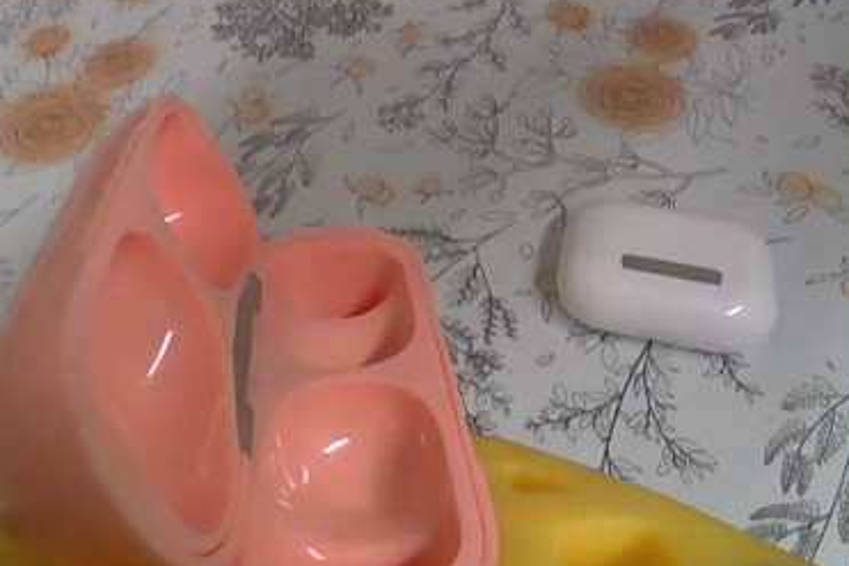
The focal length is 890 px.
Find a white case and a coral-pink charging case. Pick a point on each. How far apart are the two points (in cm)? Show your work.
White case: pixel (653, 273), depth: about 24.6 cm
Coral-pink charging case: pixel (342, 530), depth: about 7.2 cm
Gap across the image: about 8.7 cm
Depth gap = 24.6 - 7.2 = 17.4 cm
Total distance = sqrt(gap across the image^2 + depth gap^2) = sqrt(8.7^2 + 17.4^2) = 19.5 cm
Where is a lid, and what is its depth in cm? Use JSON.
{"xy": [154, 464], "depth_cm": 6.7}
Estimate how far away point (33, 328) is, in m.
0.060
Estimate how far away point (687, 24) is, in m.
0.365
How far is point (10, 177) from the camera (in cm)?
32.0
